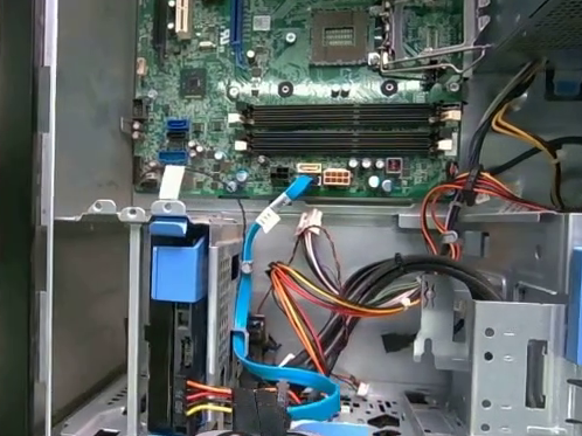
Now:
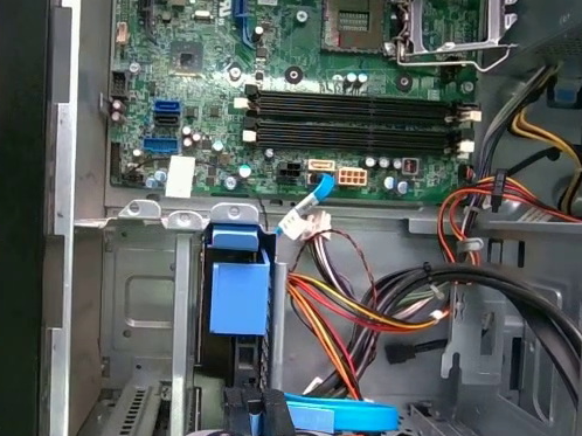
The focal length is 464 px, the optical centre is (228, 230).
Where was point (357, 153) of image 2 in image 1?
[344, 156]
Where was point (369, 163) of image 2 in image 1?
[353, 164]
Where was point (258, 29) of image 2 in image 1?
[250, 53]
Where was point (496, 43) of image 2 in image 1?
[471, 45]
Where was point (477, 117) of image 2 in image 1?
[456, 116]
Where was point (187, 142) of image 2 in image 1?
[192, 153]
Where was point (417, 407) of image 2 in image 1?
[409, 393]
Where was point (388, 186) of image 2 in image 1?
[373, 184]
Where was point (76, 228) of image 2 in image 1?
[56, 221]
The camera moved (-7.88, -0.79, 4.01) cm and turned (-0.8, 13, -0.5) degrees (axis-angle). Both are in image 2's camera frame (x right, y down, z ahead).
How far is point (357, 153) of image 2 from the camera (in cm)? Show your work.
Same point in image 1: (344, 156)
Lens distortion: small
Without the rotation = (344, 156) rotated by (0.8, -13, 0.5) degrees = (237, 152)
Shift in x = 237 − 357 = -120 px
Pixels from centre = 237 − 228 = 9 px
Depth = (focal length × move right − pixels from centre × move ahead) / shift = (464 × (-7.88) − 9 × 4.01) / (-120) = (-3656.32 − 36.09) / (-120) = -3692.41 / (-120) = 30.8 cm
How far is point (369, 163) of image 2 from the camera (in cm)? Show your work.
Same point in image 1: (353, 164)
Lens distortion: small
Without the rotation = (353, 164) rotated by (0.8, -13, 0.5) degrees = (246, 160)
Shift in x = 246 − 369 = -123 px
Pixels from centre = 246 − 228 = 18 px
Depth = (focal length × move right − pixels from centre × move ahead) / shift = (464 × (-7.88) − 18 × 4.01) / (-123) = (-3656.32 − 72.18) / (-123) = -3728.5 / (-123) = 30.3 cm
